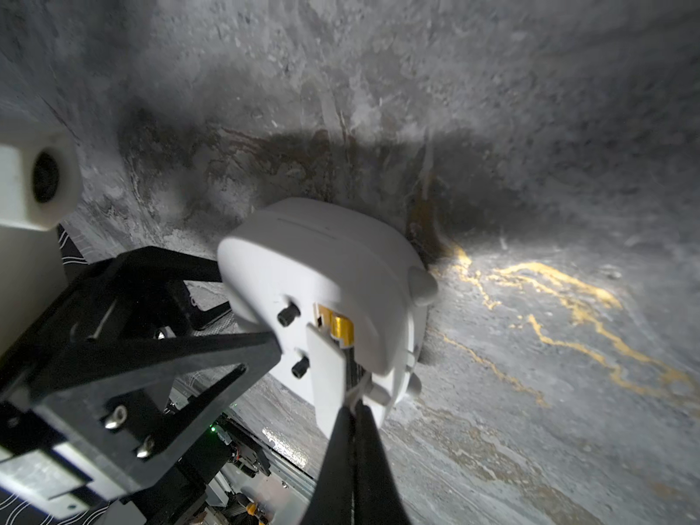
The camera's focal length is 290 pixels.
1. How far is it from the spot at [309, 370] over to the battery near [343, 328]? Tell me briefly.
0.044 m or so.
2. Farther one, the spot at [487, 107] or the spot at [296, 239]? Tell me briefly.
Farther: the spot at [296, 239]
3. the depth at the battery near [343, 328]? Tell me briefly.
Roughly 0.100 m.
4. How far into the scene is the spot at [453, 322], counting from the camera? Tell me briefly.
Estimated at 0.125 m.
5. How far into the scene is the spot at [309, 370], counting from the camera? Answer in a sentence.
I'd estimate 0.133 m.
